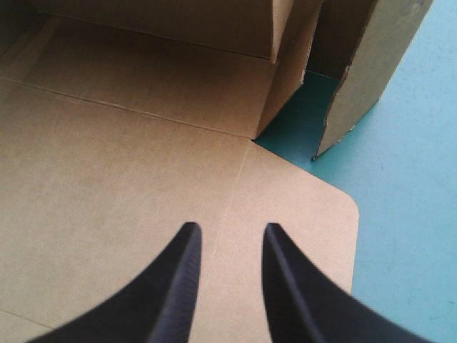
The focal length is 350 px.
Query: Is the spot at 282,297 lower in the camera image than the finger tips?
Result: yes
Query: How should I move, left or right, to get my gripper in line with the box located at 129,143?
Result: left
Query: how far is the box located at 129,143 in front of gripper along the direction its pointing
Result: 188 millimeters
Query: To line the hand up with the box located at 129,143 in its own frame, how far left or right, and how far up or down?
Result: left 87 millimeters / down 26 millimeters
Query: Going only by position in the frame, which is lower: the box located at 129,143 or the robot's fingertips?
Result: the robot's fingertips
